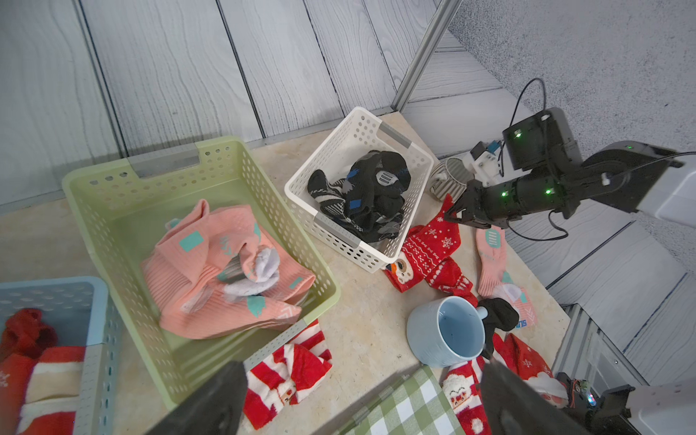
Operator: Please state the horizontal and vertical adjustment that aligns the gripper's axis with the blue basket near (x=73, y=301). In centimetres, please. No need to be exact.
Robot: Left by 31 centimetres; down by 10 centimetres.
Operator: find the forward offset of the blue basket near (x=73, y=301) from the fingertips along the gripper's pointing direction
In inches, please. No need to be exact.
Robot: 6 inches.
